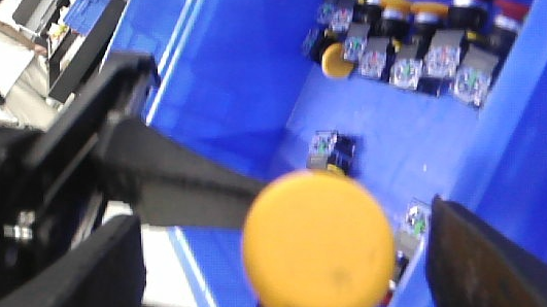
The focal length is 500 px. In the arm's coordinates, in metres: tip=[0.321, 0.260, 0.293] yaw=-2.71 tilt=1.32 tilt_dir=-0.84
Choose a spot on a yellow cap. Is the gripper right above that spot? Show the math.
Yellow cap: at (318, 251)
Spot straight below the gripper: (331, 265)
Gap right in the picture ≈ -0.001 m
Gap up in the picture ≈ 0.004 m
Picture right, in the arm's axes = (cos(yaw), sin(yaw)) = (cos(-2.71), sin(-2.71)) = (-0.908, -0.418)
Picture up, in the arm's axes = (-sin(yaw), cos(yaw)) = (0.418, -0.908)
Move = gap right × picture right + gap up × picture up = -0.001 × (-0.908, -0.418) + 0.004 × (0.418, -0.908) = (0.003, -0.003) m
New position = tip + move = (0.321, 0.260) + (0.003, -0.003) = (0.324, 0.257) m
Length of the move = √(0.003² + (-0.003)²) = 0.004 m
Lined up (within 0.02 m)? 0.004 < 0.02, so yes
